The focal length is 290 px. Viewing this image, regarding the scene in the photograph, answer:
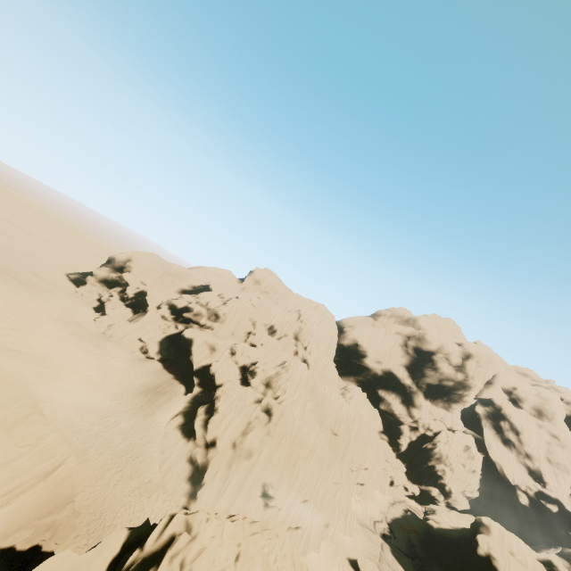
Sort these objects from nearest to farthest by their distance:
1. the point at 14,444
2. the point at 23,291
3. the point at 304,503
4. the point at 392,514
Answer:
the point at 14,444
the point at 304,503
the point at 23,291
the point at 392,514

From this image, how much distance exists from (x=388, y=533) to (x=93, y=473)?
45359 mm

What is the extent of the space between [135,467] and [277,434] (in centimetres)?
1370

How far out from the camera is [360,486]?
163 ft

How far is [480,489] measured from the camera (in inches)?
2645

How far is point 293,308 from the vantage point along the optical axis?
222 feet

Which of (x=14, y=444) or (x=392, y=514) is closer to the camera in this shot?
(x=14, y=444)

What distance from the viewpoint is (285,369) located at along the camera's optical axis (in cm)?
4206

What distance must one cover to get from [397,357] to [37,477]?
76022 mm

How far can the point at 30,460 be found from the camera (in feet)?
54.3

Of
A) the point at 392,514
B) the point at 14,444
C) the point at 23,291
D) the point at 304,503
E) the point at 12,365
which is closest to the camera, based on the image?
the point at 14,444

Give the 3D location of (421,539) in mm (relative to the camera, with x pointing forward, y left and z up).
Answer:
(46250, -22041, -41119)

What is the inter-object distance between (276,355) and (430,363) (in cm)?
4541

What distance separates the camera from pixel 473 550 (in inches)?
1554

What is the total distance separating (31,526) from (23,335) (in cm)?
2197

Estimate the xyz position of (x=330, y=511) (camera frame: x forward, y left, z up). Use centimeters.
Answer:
(3678, -580, -2914)

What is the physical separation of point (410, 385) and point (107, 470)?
6619cm

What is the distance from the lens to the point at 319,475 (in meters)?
30.5

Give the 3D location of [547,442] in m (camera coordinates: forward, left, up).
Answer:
(72.38, -66.38, -39.69)

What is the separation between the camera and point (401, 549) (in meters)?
42.8

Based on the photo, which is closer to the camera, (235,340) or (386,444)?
(235,340)

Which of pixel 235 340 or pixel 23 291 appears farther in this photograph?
pixel 235 340

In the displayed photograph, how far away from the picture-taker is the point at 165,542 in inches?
418
